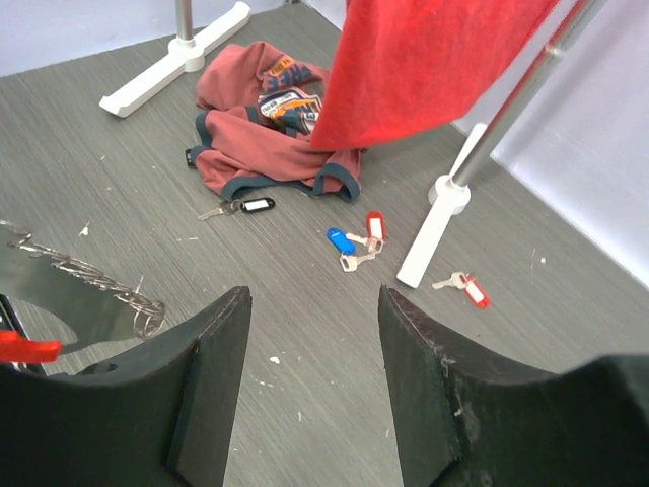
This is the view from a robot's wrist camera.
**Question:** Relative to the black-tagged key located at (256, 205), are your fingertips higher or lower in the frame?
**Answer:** lower

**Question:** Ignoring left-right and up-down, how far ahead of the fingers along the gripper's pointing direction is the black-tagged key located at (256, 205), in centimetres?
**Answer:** 30.6 cm

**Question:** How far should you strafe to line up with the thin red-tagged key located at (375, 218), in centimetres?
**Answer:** 8.1 cm right

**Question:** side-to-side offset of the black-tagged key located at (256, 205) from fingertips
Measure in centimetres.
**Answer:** 8.3 cm left

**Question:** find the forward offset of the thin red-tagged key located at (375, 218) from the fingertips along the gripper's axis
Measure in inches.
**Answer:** 12.1 in

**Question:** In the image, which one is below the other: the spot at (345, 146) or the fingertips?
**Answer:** the fingertips

